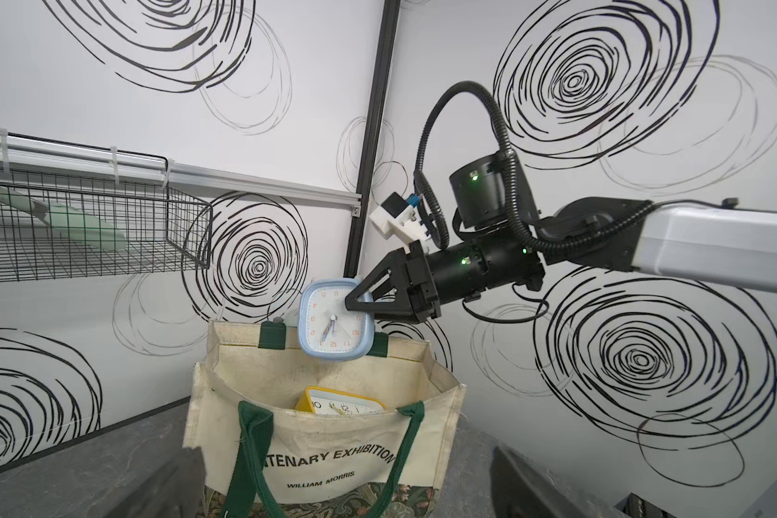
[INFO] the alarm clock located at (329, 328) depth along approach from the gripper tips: 23.6 cm
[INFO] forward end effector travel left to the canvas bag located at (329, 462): 16.2 cm
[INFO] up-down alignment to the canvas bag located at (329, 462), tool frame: down: 23.6 cm
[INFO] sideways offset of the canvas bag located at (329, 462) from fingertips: left: 1.9 cm
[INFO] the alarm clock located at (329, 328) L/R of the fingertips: left
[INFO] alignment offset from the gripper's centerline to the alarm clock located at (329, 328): left: 2.0 cm / down: 11.9 cm
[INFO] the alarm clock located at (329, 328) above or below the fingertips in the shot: above
